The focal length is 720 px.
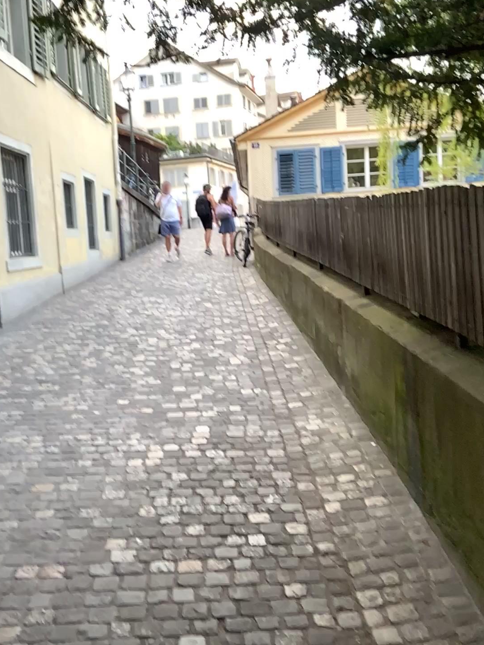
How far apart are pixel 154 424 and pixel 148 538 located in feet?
5.00

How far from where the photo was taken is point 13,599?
2671 mm

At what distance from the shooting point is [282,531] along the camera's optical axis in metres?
3.17

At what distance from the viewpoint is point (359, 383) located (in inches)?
176

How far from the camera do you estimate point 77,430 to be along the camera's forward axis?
178 inches

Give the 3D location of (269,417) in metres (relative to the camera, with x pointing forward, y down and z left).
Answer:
(4.67, 0.61, -0.17)

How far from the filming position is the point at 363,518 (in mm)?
3231

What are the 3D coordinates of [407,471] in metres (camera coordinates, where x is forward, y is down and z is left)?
(3.45, 0.70, -0.78)

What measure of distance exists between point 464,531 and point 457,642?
1.23 feet

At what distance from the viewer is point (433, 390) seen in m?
2.84

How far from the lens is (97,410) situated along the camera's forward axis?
4.93m

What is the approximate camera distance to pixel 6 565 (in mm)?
2899

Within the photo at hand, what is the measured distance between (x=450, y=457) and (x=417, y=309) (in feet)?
3.32

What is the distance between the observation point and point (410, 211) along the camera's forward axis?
3.32 metres

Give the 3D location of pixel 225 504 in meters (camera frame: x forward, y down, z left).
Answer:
(3.45, 0.86, 0.08)

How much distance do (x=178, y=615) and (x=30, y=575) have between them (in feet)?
2.17
